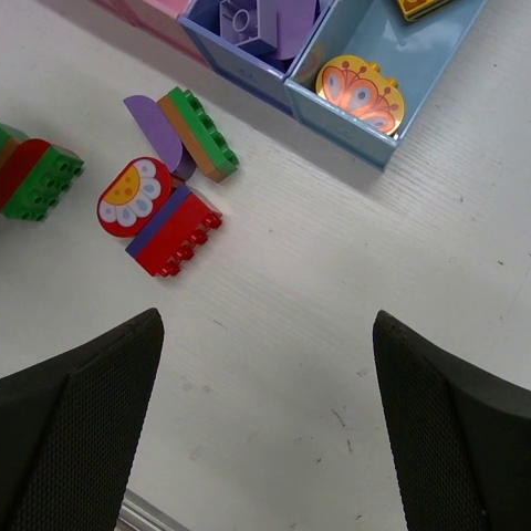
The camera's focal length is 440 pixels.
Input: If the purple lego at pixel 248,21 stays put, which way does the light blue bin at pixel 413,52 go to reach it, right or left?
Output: left
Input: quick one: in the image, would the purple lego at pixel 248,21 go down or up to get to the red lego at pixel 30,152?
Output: down
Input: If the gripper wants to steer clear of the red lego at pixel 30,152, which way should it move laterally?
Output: right
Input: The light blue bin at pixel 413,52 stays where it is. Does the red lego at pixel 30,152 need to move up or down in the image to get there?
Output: up
